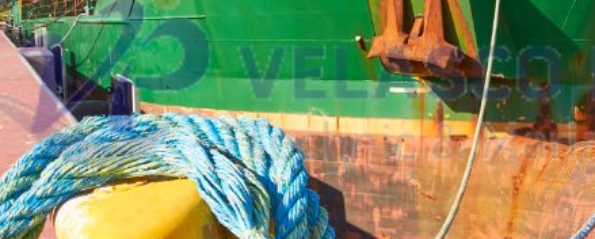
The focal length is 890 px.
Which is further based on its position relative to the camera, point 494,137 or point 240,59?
point 240,59

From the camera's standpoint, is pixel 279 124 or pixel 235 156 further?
pixel 279 124

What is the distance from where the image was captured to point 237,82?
10.4m

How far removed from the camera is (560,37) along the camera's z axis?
8098mm

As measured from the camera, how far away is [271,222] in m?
2.65

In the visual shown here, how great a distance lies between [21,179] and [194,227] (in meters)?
0.65

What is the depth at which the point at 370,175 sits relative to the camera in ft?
27.7

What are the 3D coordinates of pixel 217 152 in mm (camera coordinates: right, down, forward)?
(-238, 100, 2816)

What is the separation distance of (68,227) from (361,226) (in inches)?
235

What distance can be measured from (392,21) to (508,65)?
46.9 inches

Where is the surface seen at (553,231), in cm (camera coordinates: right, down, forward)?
(202, 89, 690)

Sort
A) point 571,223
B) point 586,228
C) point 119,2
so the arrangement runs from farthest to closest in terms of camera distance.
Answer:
point 119,2 → point 571,223 → point 586,228

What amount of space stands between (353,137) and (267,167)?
5865 millimetres

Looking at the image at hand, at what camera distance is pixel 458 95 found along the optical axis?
27.2 ft

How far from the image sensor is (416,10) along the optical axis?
7.95 meters

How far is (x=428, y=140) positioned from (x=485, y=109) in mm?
721

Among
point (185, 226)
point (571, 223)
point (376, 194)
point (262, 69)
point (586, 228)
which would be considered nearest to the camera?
point (185, 226)

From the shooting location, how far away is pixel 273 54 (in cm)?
975

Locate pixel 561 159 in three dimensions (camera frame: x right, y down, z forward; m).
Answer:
(2.16, 0.34, 7.12)

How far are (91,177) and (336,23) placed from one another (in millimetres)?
6330

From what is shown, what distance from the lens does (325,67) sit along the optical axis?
9.26m

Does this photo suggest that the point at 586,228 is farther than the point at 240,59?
No

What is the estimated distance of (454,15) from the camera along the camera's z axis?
25.3 ft
